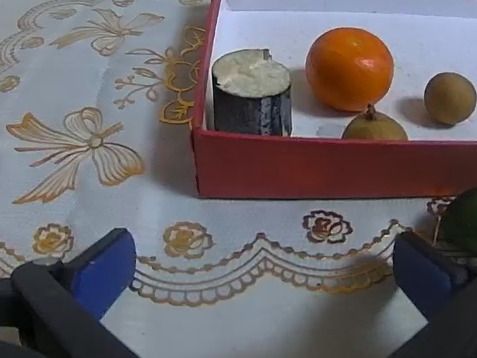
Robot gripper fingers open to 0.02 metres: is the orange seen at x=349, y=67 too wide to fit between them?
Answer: Yes.
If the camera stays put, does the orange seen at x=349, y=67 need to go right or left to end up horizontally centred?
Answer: Left.
